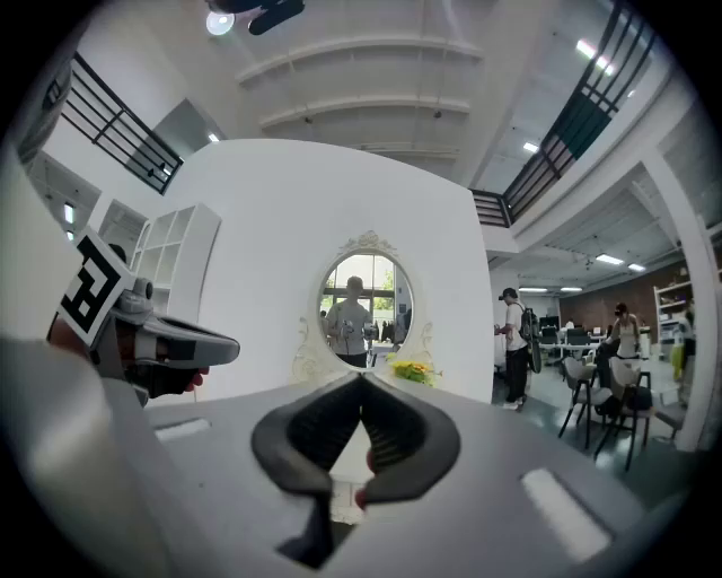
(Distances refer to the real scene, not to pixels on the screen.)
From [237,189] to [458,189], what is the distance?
1.666 m

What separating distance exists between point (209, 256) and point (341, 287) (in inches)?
42.46

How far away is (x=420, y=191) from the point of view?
36.78 inches

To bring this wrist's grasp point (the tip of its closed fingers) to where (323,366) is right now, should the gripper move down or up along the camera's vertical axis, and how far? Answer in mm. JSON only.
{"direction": "down", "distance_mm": 302}

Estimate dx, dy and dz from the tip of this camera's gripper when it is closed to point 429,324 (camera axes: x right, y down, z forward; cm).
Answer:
(32.2, 11.0, 64.0)

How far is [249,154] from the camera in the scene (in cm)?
119.3

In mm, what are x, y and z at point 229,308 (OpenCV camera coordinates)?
(-780, 115, 860)

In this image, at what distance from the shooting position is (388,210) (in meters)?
0.893

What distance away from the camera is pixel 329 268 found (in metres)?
0.832

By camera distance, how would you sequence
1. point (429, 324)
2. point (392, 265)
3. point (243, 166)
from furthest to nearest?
1. point (243, 166)
2. point (392, 265)
3. point (429, 324)

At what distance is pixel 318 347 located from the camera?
0.752 meters

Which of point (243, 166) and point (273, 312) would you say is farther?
point (243, 166)

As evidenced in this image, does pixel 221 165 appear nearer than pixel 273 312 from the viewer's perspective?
No

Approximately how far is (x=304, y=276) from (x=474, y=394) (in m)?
1.056

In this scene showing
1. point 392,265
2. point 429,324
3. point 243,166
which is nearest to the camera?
point 429,324

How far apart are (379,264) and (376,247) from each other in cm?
9.0

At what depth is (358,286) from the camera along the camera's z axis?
2.771 feet

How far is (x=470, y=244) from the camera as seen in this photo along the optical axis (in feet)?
2.804

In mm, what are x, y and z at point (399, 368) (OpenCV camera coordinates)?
(154, 315, 632)

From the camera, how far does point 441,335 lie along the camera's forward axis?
740mm

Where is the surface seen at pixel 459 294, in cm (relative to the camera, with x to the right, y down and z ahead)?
(49.7, 2.4, 78.8)

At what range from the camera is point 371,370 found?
73.0 centimetres

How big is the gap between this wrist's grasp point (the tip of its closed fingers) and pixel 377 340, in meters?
0.712

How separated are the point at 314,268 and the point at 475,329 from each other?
0.874 m

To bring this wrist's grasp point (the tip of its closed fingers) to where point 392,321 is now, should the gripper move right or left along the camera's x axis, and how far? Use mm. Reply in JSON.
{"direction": "right", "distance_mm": 156}

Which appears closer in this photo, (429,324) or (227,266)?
(429,324)

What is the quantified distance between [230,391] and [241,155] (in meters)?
1.994
